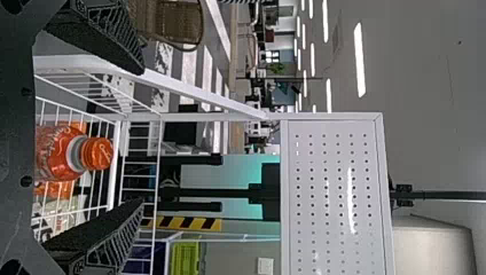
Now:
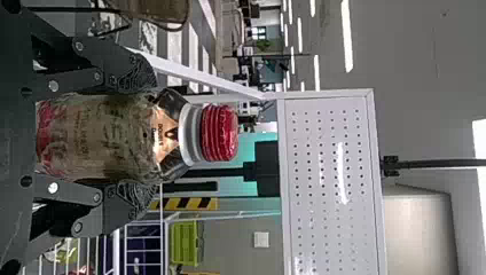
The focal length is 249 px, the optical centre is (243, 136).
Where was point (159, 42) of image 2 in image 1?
[174, 62]
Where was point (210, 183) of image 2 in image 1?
[214, 204]
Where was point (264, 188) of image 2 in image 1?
[269, 212]
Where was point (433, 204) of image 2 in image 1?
[452, 238]
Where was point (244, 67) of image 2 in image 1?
[257, 88]
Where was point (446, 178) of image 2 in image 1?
[465, 210]
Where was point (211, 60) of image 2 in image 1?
[224, 80]
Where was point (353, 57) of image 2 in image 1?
[366, 83]
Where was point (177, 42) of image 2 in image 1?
[191, 63]
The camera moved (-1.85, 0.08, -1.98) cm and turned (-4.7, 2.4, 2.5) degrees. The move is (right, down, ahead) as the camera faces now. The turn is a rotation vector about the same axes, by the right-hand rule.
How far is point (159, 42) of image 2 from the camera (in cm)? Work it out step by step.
In image 1: (174, 62)
Lens distortion: small
Corrected for the turn = (174, 62) rotated by (4.7, -2.4, -2.5) degrees = (157, 42)
Shift in x = 157 - 159 = -2 px, too small to triangulate
Depth by eye ~ 297.3 cm
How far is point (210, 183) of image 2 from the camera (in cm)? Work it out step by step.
In image 1: (214, 204)
Lens distortion: small
Corrected for the turn = (214, 204) rotated by (4.7, -2.4, -2.5) degrees = (207, 184)
Shift in x = 207 - 210 = -3 px, too small to triangulate
Depth by eye ~ 163.9 cm
